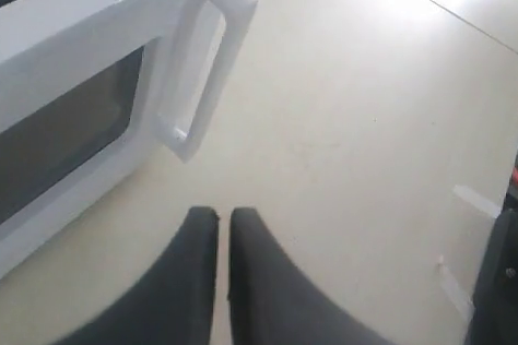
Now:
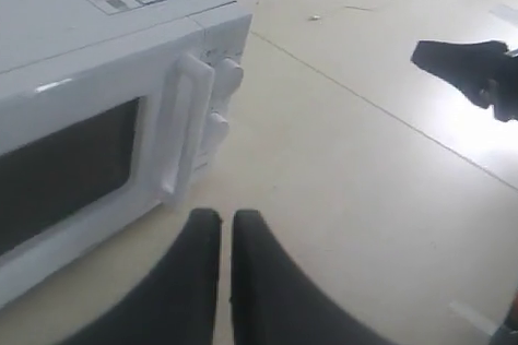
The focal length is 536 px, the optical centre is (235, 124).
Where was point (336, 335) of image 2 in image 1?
on the gripper
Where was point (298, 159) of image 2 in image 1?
[288, 40]
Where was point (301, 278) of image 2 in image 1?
on the gripper
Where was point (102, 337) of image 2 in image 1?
on the gripper
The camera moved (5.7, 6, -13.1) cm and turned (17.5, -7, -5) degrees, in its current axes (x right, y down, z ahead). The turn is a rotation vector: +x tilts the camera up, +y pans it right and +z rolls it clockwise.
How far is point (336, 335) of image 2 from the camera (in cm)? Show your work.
Same point in image 1: it moves with the camera, so can't triangulate
Depth ≈ 6.8 cm
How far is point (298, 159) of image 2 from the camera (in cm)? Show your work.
Same point in image 1: (288, 40)
Lens distortion: small
With the camera's turn undone = (288, 40) rotated by (-17.5, 7, 5) degrees = (356, 213)
Shift in x = 356 − 298 = 58 px
Pixels from centre = 356 − 235 = 121 px
Depth = (focal length × move right − pixels from centre × move ahead) / shift = (536 × 5.7 − 121 × (-13.1)) / 58 = (3055.2 − (-1585.1)) / 58 = 4640.3 / 58 = 80.0 cm
